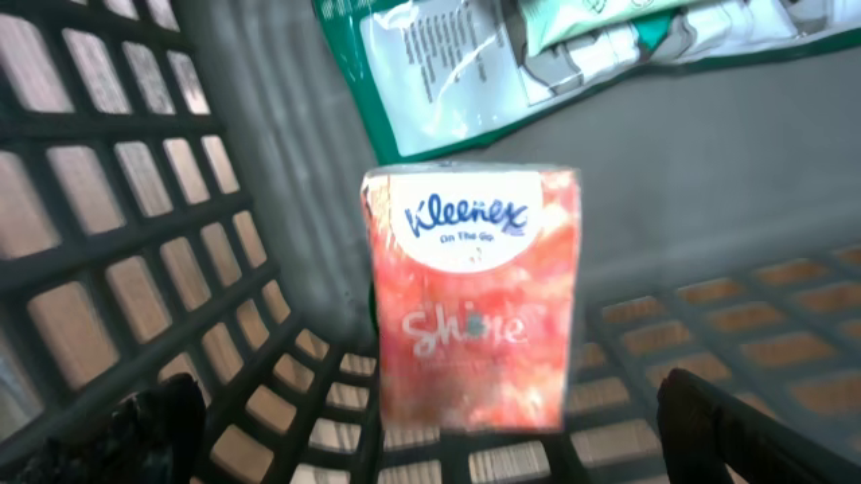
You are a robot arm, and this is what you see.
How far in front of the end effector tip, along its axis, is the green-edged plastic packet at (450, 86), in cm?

12.8

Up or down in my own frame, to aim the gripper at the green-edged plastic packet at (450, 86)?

up

